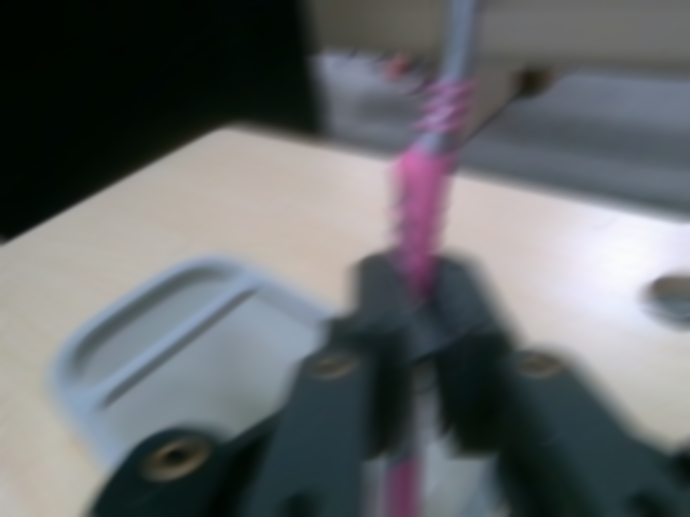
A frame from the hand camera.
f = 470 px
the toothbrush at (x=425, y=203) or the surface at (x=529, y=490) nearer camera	surface at (x=529, y=490)
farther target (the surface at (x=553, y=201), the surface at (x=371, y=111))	surface at (x=371, y=111)
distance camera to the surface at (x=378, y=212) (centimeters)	40.4
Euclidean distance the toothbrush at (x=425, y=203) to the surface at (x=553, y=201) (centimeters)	32.0
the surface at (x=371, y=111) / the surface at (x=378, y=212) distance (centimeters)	188.6
